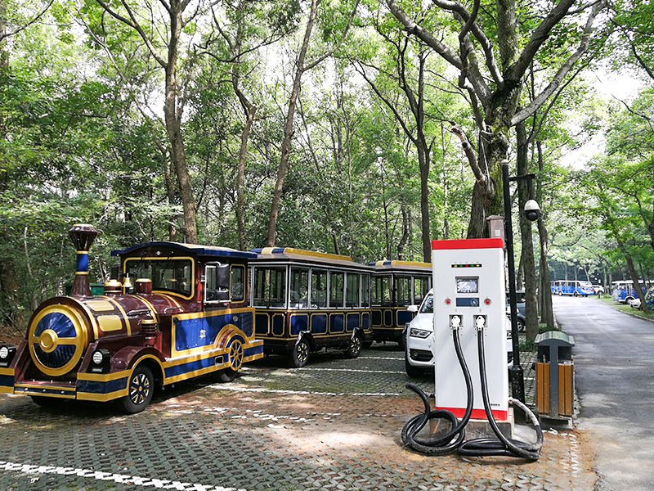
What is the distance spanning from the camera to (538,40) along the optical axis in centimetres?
848

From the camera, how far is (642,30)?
1395 centimetres

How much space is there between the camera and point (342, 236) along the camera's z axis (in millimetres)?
23237

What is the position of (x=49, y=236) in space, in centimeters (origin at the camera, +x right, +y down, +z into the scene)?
(-727, -23, 1287)

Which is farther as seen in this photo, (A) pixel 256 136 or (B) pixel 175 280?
(A) pixel 256 136

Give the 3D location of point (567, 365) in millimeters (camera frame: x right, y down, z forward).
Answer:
(3214, 1599, 6589)

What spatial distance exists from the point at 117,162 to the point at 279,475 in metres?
15.4

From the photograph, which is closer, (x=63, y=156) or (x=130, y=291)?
(x=130, y=291)

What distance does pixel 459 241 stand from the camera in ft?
19.5

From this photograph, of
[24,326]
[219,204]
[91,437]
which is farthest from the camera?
[219,204]

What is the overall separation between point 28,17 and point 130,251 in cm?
1337

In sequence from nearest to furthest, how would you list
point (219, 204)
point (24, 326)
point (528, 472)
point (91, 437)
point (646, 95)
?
point (528, 472) → point (91, 437) → point (24, 326) → point (646, 95) → point (219, 204)

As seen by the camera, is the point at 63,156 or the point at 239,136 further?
the point at 239,136

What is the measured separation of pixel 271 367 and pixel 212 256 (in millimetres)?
3877

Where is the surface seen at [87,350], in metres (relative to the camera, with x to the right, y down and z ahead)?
(-3.40, 1.49, 7.00)

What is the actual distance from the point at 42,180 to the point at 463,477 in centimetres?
1458

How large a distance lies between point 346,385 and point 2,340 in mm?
8840

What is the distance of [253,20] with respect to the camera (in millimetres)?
17335

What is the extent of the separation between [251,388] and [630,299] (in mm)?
41305

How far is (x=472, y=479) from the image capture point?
4.86 metres

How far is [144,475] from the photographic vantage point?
16.1 ft

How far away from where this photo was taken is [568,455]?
564cm

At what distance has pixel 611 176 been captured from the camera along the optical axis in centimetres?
2171
